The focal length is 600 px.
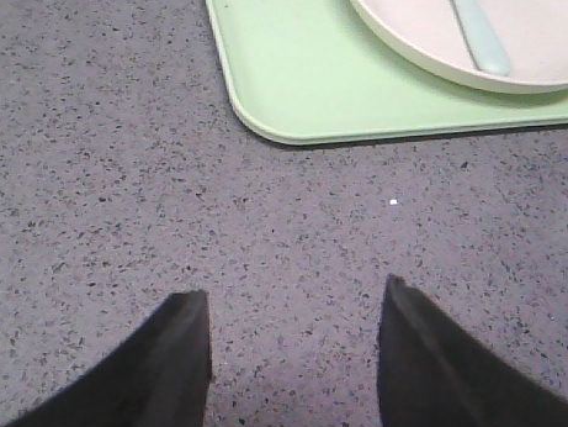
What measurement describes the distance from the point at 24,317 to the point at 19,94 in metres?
0.12

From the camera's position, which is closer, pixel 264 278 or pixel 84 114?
pixel 264 278

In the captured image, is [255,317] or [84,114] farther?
[84,114]

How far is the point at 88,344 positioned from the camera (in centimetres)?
24.6

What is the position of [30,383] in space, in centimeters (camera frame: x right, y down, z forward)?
(-9.6, 6.4, 23.5)

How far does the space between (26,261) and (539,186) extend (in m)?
0.26

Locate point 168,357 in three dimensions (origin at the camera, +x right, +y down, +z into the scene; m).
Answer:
(-0.017, 0.021, 0.092)

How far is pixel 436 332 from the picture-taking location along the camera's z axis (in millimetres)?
97

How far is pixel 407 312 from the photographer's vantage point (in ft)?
0.34

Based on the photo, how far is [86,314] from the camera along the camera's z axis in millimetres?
253

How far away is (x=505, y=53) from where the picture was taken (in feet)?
1.21

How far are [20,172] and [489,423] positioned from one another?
260 mm

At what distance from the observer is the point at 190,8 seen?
36.6cm

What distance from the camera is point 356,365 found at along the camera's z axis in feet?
0.85

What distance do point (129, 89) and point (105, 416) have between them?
10.65 inches

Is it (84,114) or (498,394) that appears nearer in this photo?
(498,394)

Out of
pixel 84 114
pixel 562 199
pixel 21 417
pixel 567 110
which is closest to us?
pixel 21 417

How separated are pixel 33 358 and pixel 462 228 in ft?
0.67

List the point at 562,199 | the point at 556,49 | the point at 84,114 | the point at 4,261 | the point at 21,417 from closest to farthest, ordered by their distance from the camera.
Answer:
the point at 21,417 < the point at 4,261 < the point at 84,114 < the point at 562,199 < the point at 556,49

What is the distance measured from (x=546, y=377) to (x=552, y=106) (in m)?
0.17

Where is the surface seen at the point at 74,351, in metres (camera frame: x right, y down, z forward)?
(-0.083, 0.054, 0.244)

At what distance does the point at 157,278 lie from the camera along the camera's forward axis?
0.874ft

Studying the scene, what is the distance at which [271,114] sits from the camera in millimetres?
327
